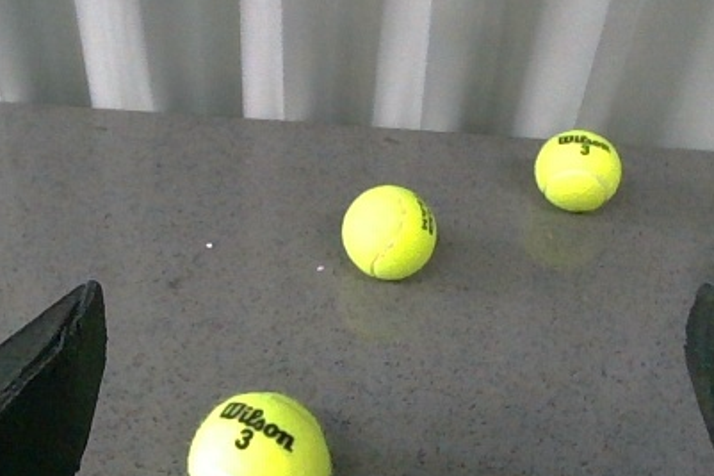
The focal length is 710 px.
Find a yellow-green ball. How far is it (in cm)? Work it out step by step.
Location: (260, 455)
Opposite edges: (189, 467), (330, 467)
Size in pixels = 330 − 189 = 141 px
Physical size ≈ 6.6 cm
Distance from the camera = focal length × physical size / size in pixels = 710 × 6.6 / 141 = 33.2 cm
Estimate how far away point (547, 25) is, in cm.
65.6
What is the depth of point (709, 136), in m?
0.708
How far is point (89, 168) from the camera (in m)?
0.623
